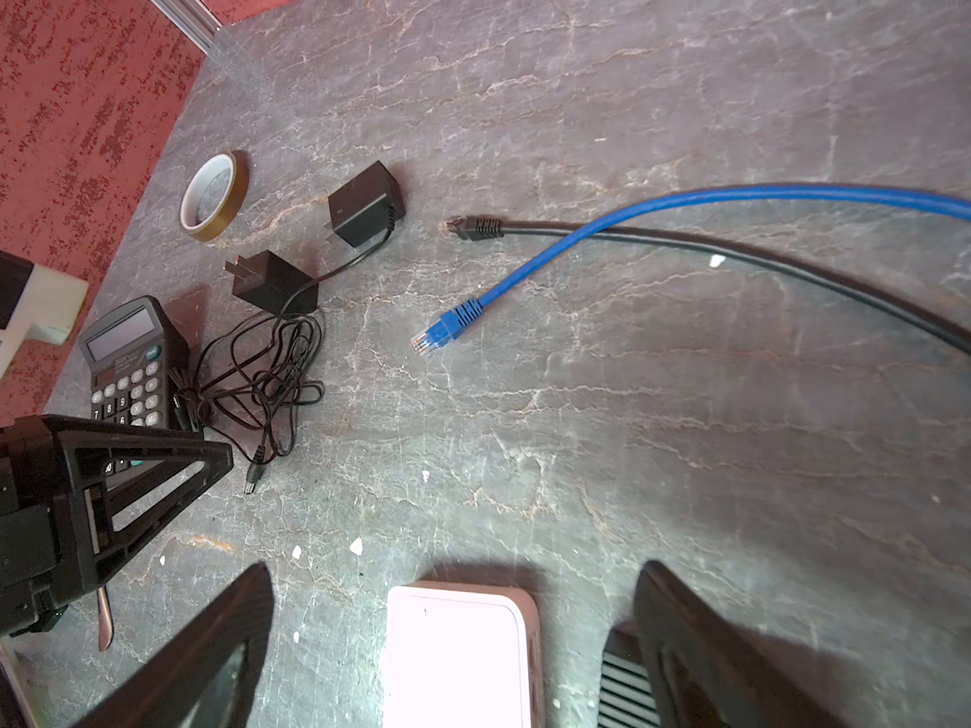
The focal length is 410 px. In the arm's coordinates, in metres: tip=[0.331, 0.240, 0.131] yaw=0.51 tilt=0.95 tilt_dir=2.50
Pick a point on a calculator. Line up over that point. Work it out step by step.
Calculator: pixel (126, 353)
Where the gripper would land: (571, 554)
Gap right in the image ≈ -0.385 m
Gap up in the image ≈ 0.156 m
Image right, in the arm's axes = (cos(yaw), sin(yaw)) = (cos(0.51), sin(0.51)) = (0.873, 0.488)
Image up, in the arm's axes = (-sin(yaw), cos(yaw)) = (-0.488, 0.873)
Move = gap right · image right + gap up · image up = -0.385 · (0.873, 0.488) + 0.156 · (-0.488, 0.873) = (-0.412, -0.052) m
Target = tip + move = (0.331, 0.240) + (-0.412, -0.052) = (-0.081, 0.188) m
Length of the move = √((-0.412)² + (-0.052)²) = 0.415 m
Lined up already (within 0.02 m)? 0.415 ≥ 0.02, so no
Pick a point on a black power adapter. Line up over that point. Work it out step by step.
Black power adapter: pixel (366, 204)
Where the gripper would land: (571, 554)
Gap right in the image ≈ -0.111 m
Gap up in the image ≈ 0.210 m
Image right, in the arm's axes = (cos(yaw), sin(yaw)) = (cos(0.51), sin(0.51)) = (0.873, 0.488)
Image up, in the arm's axes = (-sin(yaw), cos(yaw)) = (-0.488, 0.873)
Move = gap right · image right + gap up · image up = -0.111 · (0.873, 0.488) + 0.210 · (-0.488, 0.873) = (-0.199, 0.129) m
Target = tip + move = (0.331, 0.240) + (-0.199, 0.129) = (0.132, 0.369) m
Length of the move = √((-0.199)² + 0.129²) = 0.237 m
Lined up already (within 0.02 m)? 0.237 ≥ 0.02, so no
